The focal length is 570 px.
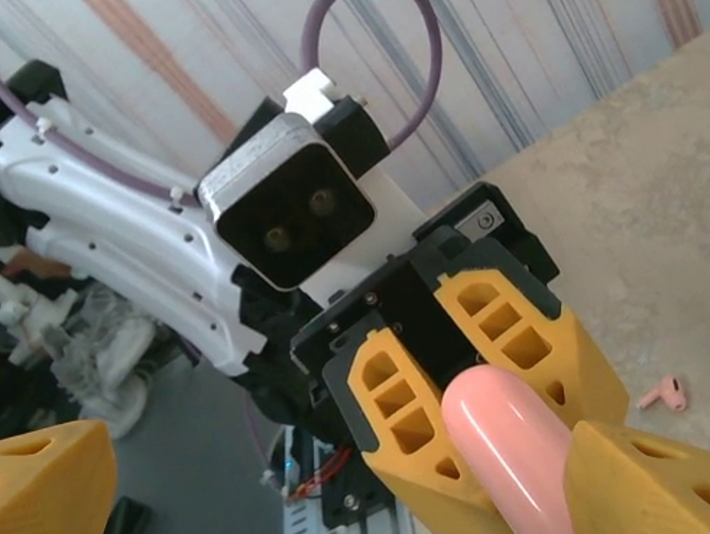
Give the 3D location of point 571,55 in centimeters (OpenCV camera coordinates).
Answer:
(26.7, -26.1, 69.8)

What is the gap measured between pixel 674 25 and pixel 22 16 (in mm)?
770

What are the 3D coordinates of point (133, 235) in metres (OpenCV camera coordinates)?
(-0.142, -0.020, 0.358)

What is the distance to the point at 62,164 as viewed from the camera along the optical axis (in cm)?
35.3

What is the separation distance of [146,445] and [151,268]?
464 mm

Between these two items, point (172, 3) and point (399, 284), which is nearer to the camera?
point (399, 284)

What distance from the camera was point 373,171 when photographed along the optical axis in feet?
0.63

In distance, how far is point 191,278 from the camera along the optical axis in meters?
0.36

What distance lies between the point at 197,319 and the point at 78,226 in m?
0.11

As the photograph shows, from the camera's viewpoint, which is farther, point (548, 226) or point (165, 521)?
point (165, 521)

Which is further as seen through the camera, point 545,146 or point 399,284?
point 545,146

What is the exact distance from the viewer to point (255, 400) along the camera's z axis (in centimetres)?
48.5

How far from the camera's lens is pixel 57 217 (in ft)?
1.28

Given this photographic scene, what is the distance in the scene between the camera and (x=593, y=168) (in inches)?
23.52

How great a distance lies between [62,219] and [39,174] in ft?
0.16

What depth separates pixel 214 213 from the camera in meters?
0.17

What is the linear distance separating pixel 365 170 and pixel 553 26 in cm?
60.4

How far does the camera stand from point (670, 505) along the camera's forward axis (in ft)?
0.23

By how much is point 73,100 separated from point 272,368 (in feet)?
1.50

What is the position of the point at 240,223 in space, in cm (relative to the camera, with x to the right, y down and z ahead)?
(-3.4, -1.3, 16.7)

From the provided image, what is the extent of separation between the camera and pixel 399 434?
0.519 feet

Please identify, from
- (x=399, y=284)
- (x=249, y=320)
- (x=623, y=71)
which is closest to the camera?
(x=399, y=284)

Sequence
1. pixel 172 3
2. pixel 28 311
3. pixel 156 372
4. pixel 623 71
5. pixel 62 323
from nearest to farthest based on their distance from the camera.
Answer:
pixel 172 3
pixel 623 71
pixel 156 372
pixel 62 323
pixel 28 311
